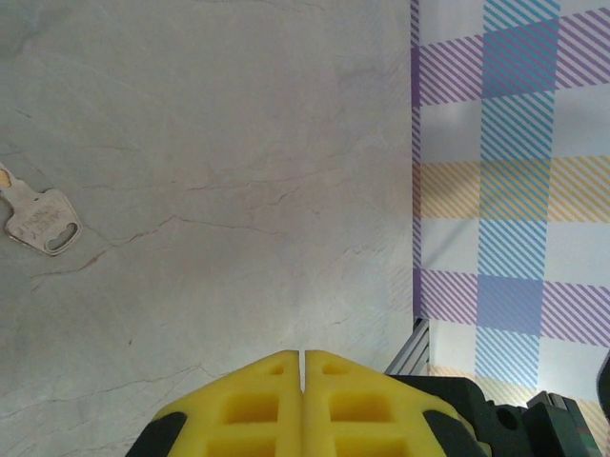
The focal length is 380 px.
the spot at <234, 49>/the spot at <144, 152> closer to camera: spot at <144, 152>
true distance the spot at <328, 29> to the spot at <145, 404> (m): 0.300
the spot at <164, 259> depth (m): 0.188
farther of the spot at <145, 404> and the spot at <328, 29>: spot at <328, 29>
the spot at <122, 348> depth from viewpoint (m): 0.171
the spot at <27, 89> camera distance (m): 0.135
